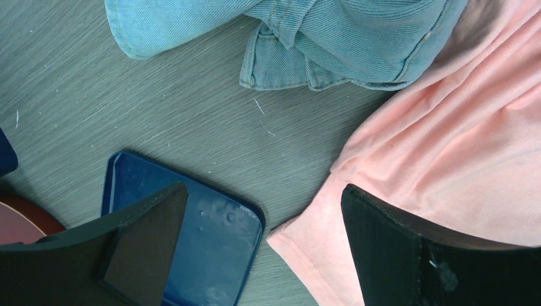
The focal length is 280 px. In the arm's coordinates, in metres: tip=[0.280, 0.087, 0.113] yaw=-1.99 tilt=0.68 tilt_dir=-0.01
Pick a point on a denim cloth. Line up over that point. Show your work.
Denim cloth: at (325, 43)
Going straight down, the gripper lands at: (298, 147)
Gap right in the image ≈ 0.027 m
Gap up in the image ≈ 0.077 m
Image right, in the arm's axes = (cos(yaw), sin(yaw)) = (cos(-1.99), sin(-1.99)) = (-0.407, -0.913)
Image up, in the arm's axes = (-sin(yaw), cos(yaw)) = (0.913, -0.407)
Move = gap right · image right + gap up · image up = 0.027 · (-0.407, -0.913) + 0.077 · (0.913, -0.407) = (0.059, -0.056) m
Target = tip + move = (0.280, 0.087) + (0.059, -0.056) = (0.339, 0.031) m
Length of the move = √(0.059² + (-0.056)²) = 0.081 m
Lined up before moving (within 0.02 m)? 0.081 ≥ 0.02, so no
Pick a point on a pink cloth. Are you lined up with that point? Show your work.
Pink cloth: at (442, 153)
Going straight down, the gripper lands at: (298, 147)
Gap right in the image ≈ 0.111 m
Gap up in the image ≈ 0.004 m
Image right, in the arm's axes = (cos(yaw), sin(yaw)) = (cos(-1.99), sin(-1.99)) = (-0.407, -0.913)
Image up, in the arm's axes = (-sin(yaw), cos(yaw)) = (0.913, -0.407)
Move = gap right · image right + gap up · image up = 0.111 · (-0.407, -0.913) + 0.004 · (0.913, -0.407) = (-0.042, -0.103) m
Target = tip + move = (0.280, 0.087) + (-0.042, -0.103) = (0.238, -0.016) m
Length of the move = √((-0.042)² + (-0.103)²) = 0.111 m
Lined up (within 0.02 m)? 0.111 ≥ 0.02, so no
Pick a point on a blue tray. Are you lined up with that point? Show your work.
Blue tray: at (224, 221)
Going straight down, the gripper lands at: (298, 147)
Gap right in the image ≈ -0.076 m
Gap up in the image ≈ -0.084 m
Image right, in the arm's axes = (cos(yaw), sin(yaw)) = (cos(-1.99), sin(-1.99)) = (-0.407, -0.913)
Image up, in the arm's axes = (-sin(yaw), cos(yaw)) = (0.913, -0.407)
Move = gap right · image right + gap up · image up = -0.076 · (-0.407, -0.913) + (-0.084) · (0.913, -0.407) = (-0.046, 0.104) m
Target = tip + move = (0.280, 0.087) + (-0.046, 0.104) = (0.234, 0.191) m
Length of the move = √((-0.046)² + 0.104²) = 0.114 m
Lined up (within 0.02 m)? 0.114 ≥ 0.02, so no
